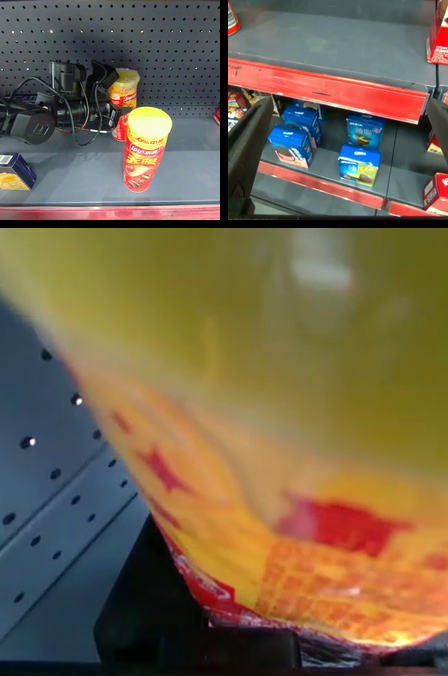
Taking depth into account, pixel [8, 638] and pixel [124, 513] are 8.2 centimeters apart.
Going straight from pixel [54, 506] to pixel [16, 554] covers 2.6 centimeters.
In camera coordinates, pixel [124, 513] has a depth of 23.2 centimeters.
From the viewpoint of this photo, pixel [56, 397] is 15.0 centimeters away.
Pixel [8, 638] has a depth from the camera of 20.0 centimeters.
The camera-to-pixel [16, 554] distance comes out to 17.6 centimeters.
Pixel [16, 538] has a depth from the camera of 17.1 centimeters.
